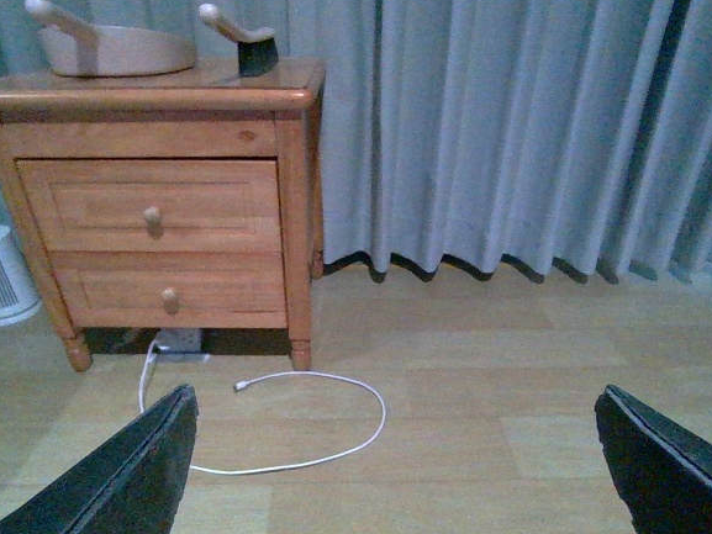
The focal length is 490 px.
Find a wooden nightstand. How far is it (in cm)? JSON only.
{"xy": [162, 194], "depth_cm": 72.7}
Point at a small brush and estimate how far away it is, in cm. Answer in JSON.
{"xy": [258, 56], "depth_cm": 80.8}
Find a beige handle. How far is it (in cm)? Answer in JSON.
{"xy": [170, 294], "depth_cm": 81.3}
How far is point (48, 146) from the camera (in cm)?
68.4
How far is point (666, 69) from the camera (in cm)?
93.8
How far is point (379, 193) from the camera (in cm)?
105.9
